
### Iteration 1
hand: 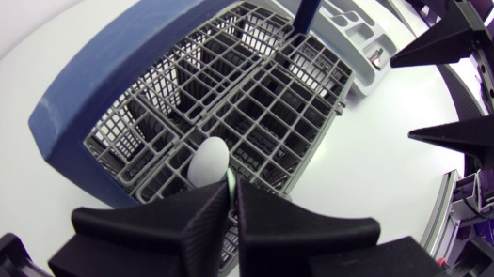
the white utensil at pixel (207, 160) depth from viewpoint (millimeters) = 114
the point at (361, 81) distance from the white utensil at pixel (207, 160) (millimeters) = 370
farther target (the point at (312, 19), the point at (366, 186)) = point at (366, 186)

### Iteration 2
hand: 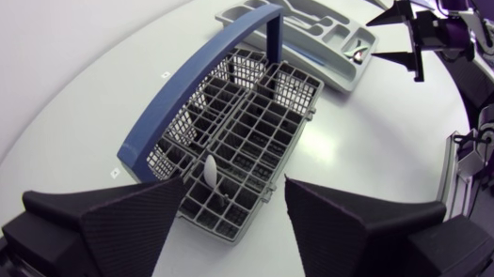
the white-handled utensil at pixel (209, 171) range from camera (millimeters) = 181

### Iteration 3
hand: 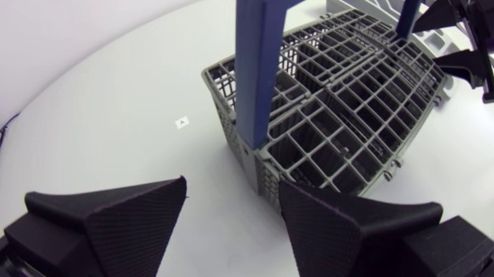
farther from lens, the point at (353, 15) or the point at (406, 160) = point at (406, 160)
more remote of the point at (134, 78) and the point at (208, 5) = point at (208, 5)
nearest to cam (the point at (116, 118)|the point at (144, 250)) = point at (144, 250)
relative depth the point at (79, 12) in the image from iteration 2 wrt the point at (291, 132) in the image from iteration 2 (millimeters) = 125
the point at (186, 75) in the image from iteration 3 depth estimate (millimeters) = 334
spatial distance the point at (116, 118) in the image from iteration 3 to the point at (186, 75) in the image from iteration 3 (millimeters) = 140
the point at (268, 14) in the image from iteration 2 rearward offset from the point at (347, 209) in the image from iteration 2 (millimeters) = 117
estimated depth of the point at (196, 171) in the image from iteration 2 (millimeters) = 198
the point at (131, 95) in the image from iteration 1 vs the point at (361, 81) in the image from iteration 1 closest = point at (131, 95) in the image from iteration 1
